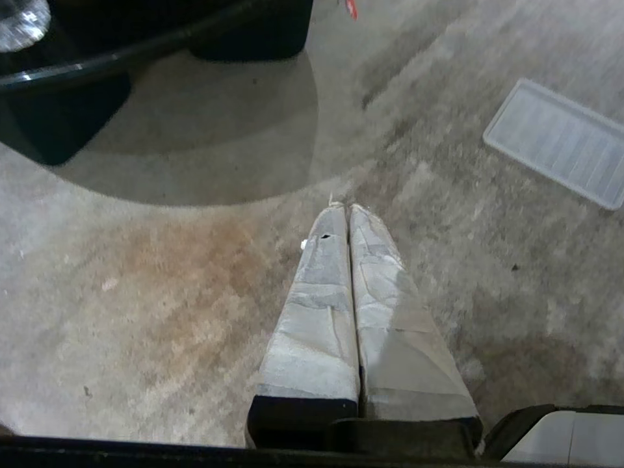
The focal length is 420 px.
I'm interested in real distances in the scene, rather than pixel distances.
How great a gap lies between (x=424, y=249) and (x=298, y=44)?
477mm

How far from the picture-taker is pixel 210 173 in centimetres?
77.1

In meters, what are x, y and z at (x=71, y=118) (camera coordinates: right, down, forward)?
(-0.422, -0.202, 0.729)

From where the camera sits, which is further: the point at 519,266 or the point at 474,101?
the point at 474,101

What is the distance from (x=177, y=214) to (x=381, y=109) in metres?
0.438

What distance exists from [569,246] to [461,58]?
1.426 feet

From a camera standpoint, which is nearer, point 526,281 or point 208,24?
point 208,24

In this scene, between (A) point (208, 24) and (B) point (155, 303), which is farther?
(B) point (155, 303)

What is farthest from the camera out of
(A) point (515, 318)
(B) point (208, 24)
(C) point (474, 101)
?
(C) point (474, 101)

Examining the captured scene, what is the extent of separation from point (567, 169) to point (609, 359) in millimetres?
338

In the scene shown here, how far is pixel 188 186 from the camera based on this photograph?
76.0cm

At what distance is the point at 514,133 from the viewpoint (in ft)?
2.642

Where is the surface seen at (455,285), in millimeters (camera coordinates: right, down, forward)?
(234, 85, 693)

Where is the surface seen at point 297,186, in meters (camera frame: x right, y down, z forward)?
(-0.028, -0.084, 0.760)

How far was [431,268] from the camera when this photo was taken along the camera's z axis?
0.703 meters

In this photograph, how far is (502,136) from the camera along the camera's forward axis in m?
0.803

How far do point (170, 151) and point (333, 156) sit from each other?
0.306m

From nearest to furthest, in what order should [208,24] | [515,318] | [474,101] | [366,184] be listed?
[208,24], [515,318], [366,184], [474,101]

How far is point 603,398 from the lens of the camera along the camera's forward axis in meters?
0.623

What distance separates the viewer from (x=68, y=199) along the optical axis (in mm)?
750

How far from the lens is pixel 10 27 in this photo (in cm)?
30.8

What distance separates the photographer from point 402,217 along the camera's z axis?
2.423 ft

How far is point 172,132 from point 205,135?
2.57 inches
